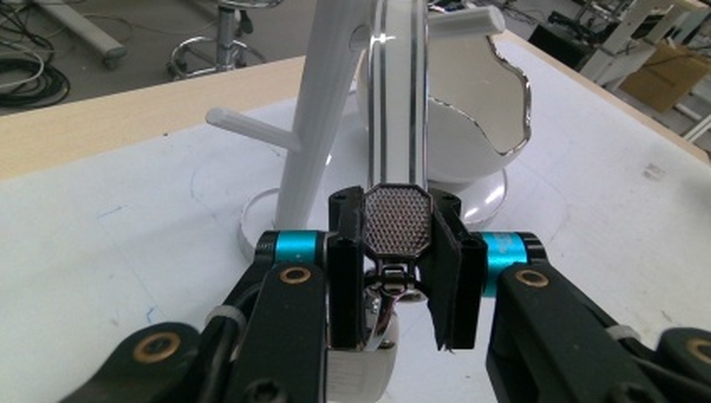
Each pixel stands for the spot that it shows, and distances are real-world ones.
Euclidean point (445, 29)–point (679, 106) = 362.8 cm.
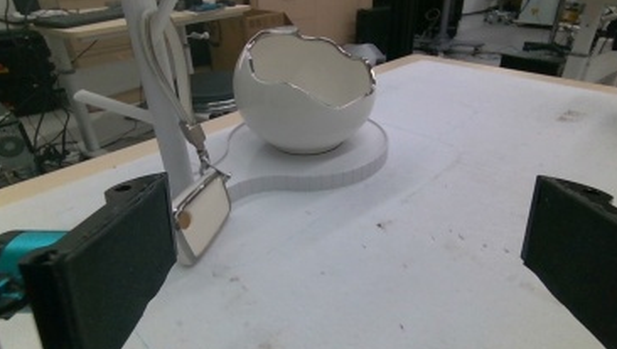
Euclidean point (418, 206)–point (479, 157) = 11.7 cm.
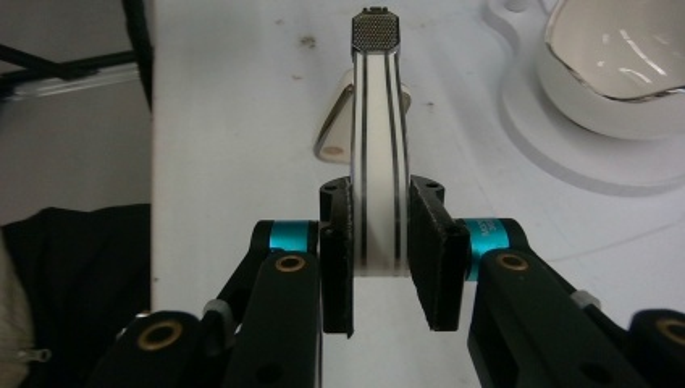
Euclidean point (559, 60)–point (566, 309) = 25.2 cm.
